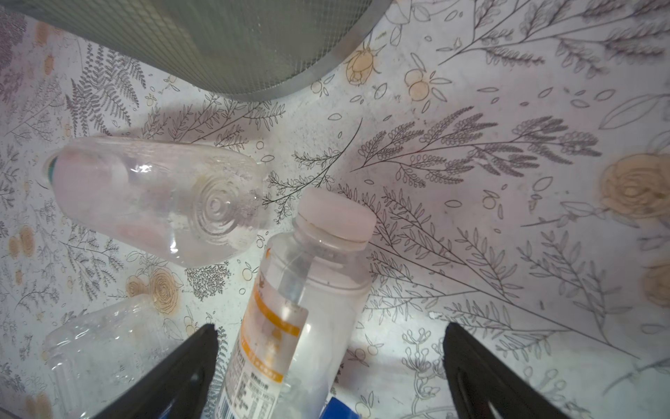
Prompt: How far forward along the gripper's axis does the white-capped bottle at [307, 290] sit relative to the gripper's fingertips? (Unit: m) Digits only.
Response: 0.014

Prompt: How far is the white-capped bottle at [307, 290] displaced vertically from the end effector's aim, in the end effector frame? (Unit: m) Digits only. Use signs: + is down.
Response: -0.011

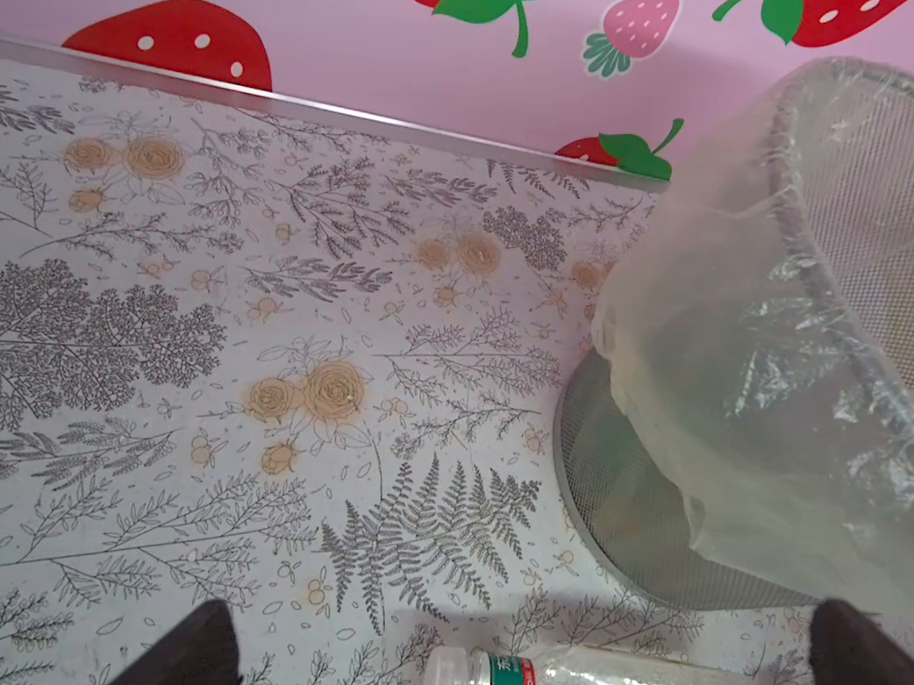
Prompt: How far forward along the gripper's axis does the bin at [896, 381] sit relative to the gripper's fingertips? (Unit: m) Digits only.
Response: 0.104

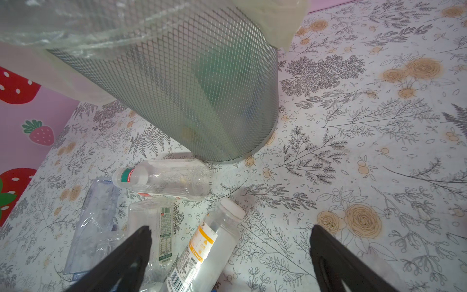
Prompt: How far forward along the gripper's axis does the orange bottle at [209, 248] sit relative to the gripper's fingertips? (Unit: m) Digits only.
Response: 0.071

